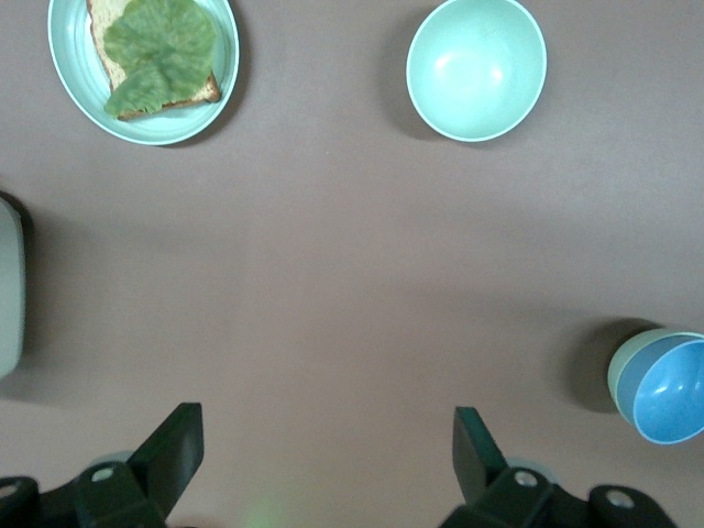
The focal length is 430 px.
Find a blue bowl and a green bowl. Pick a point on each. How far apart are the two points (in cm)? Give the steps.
Blue bowl: pixel (661, 380), depth ≈ 53.2 cm
Green bowl: pixel (477, 55), depth ≈ 44.7 cm
Offset across the image ≈ 44.6 cm
Depth offset = 53.2 - 44.7 = 8.5 cm
Total distance = √(offset across the image² + depth offset²) = √(44.6² + 8.5²) = 45.4 cm
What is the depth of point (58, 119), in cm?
48.5
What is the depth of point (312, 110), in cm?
47.5
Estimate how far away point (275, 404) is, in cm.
57.9
